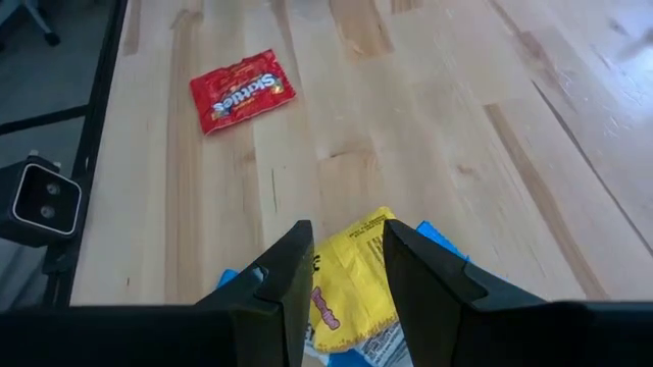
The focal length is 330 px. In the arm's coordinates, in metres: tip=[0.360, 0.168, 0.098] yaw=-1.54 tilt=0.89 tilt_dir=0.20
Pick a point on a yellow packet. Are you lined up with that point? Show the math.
Yellow packet: at (352, 306)
Going straight down, the gripper lands at: (375, 285)
Error right in the image ≈ -0.013 m
Error up in the image ≈ -0.011 m
Image right, in the arm's axes = (cos(yaw), sin(yaw)) = (cos(-1.54), sin(-1.54)) = (0.031, -1.000)
Image up, in the arm's axes = (-sin(yaw), cos(yaw)) = (1.000, 0.031)
Move = error right * image right + error up * image up = -0.013 * (0.031, -1.000) + (-0.011) * (1.000, 0.031) = (-0.011, 0.013) m
Target = tip + move = (0.360, 0.168) + (-0.011, 0.013) = (0.349, 0.181) m
Length of the move = sqrt((-0.011)^2 + 0.013^2) = 0.017 m
Lined up (within 0.02 m)? 0.017 < 0.02, so yes
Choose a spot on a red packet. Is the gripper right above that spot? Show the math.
Red packet: at (243, 88)
Going straight down, the gripper lands at: (375, 285)
Error right in the image ≈ -0.103 m
Error up in the image ≈ 0.173 m
Image right, in the arm's axes = (cos(yaw), sin(yaw)) = (cos(-1.54), sin(-1.54)) = (0.031, -1.000)
Image up, in the arm's axes = (-sin(yaw), cos(yaw)) = (1.000, 0.031)
Move = error right * image right + error up * image up = -0.103 * (0.031, -1.000) + 0.173 * (1.000, 0.031) = (0.170, 0.108) m
Target = tip + move = (0.360, 0.168) + (0.170, 0.108) = (0.530, 0.276) m
Length of the move = sqrt(0.170^2 + 0.108^2) = 0.201 m
Lined up (within 0.02 m)? 0.201 >= 0.02, so no
